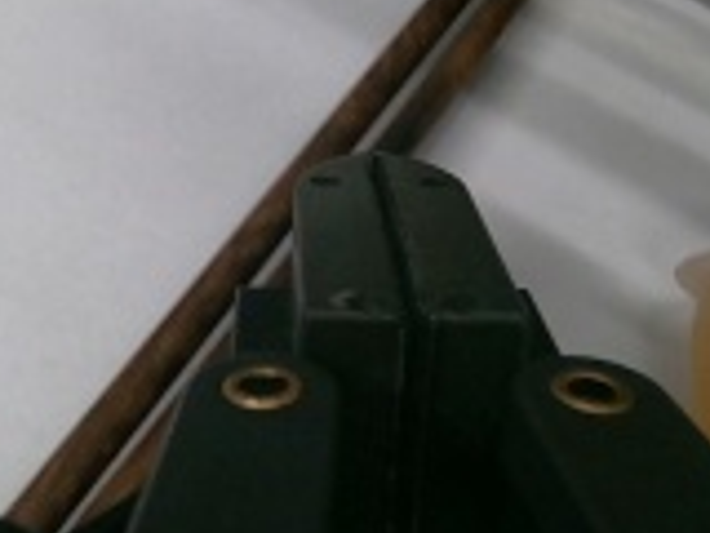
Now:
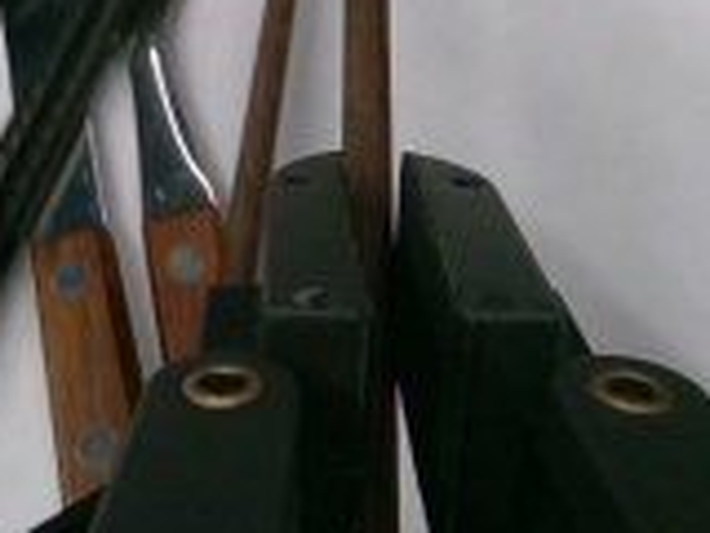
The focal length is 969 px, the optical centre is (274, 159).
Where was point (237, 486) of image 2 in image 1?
on the gripper
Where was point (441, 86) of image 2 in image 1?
[105, 331]
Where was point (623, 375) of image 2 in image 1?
on the gripper
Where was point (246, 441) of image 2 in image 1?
on the gripper
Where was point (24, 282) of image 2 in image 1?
out of view
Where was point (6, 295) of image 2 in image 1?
out of view
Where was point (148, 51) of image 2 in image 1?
out of view
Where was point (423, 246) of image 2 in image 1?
on the gripper
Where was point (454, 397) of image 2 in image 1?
on the gripper
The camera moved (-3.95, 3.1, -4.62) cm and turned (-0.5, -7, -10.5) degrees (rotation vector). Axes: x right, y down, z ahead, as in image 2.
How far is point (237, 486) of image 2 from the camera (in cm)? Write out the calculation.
In image 1: it moves with the camera, so can't triangulate
Estimated depth ≈ 5.7 cm
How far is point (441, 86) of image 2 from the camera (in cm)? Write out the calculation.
In image 1: (105, 331)
Lens distortion: small
Corrected for the turn = (105, 331) rotated by (0.5, 7, 10.5) degrees = (197, 297)
Shift in x = 197 − 441 = -244 px
Pixels from centre = 197 − 274 = -77 px
Depth = (focal length × move right − pixels from centre × move ahead) / shift = (969 × (-3.95) − (-77) × (-4.62)) / (-244) = (-3827.55 − 355.74) / (-244) = -4183.29 / (-244) = 17.1 cm
